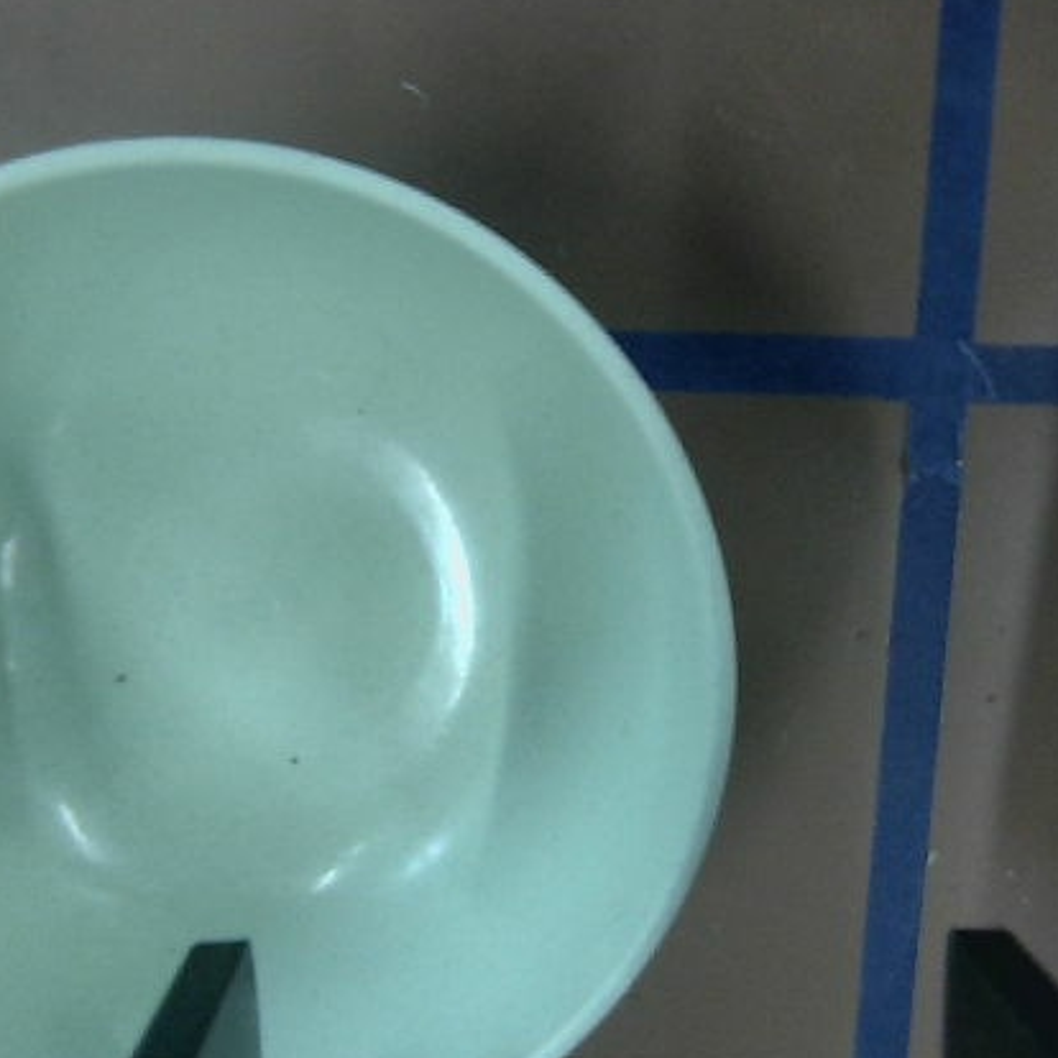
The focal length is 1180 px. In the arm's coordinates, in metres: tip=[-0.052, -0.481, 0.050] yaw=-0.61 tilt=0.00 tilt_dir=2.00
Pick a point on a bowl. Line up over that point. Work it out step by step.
Bowl: pixel (198, 553)
Going straight down, the gripper lands at: (596, 975)
Error right in the picture: about -0.063 m
Error up in the picture: about 0.054 m
Picture right, in the arm's axes = (cos(yaw), sin(yaw)) = (cos(-0.61), sin(-0.61)) = (0.820, -0.573)
Picture up, in the arm's axes = (-sin(yaw), cos(yaw)) = (0.573, 0.820)
Move = error right * picture right + error up * picture up = -0.063 * (0.820, -0.573) + 0.054 * (0.573, 0.820) = (-0.021, 0.080) m
New position = tip + move = (-0.052, -0.481) + (-0.021, 0.080) = (-0.073, -0.401) m
Length of the move = sqrt((-0.021)^2 + 0.080^2) = 0.083 m
Lined up before moving (within 0.02 m)? 0.083 >= 0.02, so no
